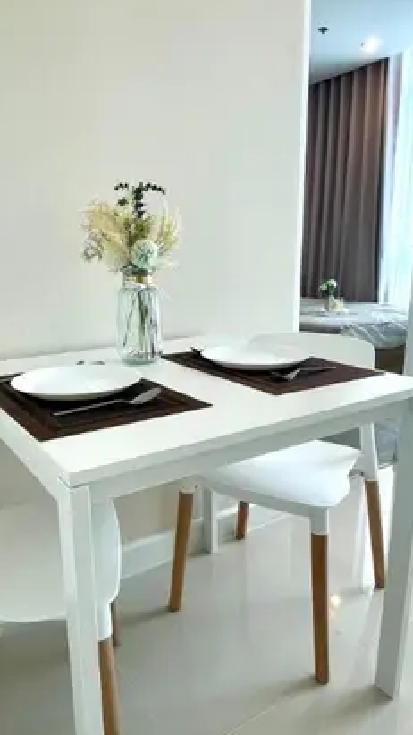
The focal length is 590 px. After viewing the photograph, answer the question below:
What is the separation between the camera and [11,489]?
1599mm

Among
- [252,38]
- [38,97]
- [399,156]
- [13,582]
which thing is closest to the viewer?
[13,582]

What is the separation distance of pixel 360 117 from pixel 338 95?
0.37 metres

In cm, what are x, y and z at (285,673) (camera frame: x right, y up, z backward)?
(19, -75, -145)

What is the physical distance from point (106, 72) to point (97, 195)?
312mm

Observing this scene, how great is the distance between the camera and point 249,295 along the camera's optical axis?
199cm

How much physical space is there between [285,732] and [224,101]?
1681 millimetres

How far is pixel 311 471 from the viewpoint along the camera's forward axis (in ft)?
4.84

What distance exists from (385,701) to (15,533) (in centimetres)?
93

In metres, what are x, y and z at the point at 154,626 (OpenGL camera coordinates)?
(-0.15, -0.72, -1.61)

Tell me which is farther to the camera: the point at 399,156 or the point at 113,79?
the point at 399,156

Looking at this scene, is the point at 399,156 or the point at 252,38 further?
the point at 399,156

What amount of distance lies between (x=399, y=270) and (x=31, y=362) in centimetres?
443

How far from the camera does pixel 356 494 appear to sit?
7.93 ft

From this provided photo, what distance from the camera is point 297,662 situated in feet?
4.87

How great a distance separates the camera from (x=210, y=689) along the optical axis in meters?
1.39

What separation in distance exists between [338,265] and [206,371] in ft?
15.0

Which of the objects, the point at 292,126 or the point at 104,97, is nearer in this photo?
the point at 104,97

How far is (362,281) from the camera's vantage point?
543cm

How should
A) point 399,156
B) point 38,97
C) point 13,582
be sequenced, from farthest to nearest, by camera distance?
point 399,156 > point 38,97 > point 13,582

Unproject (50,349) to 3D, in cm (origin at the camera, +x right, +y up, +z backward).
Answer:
(-42, 5, -158)

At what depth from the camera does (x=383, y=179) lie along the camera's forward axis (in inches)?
205

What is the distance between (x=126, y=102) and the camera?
1.60 m
